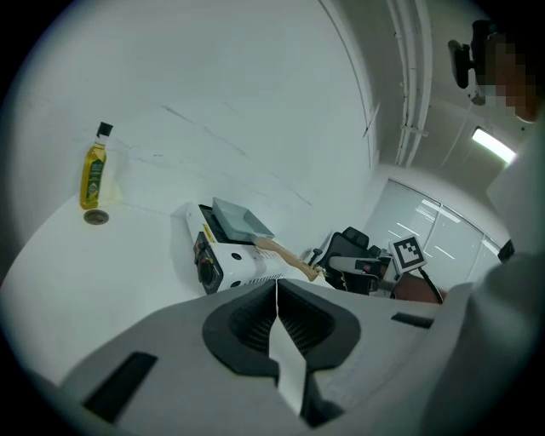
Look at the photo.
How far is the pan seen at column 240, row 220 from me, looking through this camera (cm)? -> Approx. 50.2 cm.
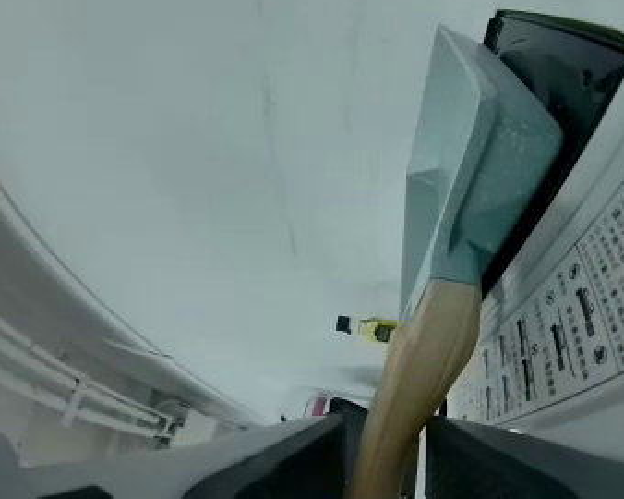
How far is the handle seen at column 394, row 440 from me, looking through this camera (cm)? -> Approx. 9.0 cm.
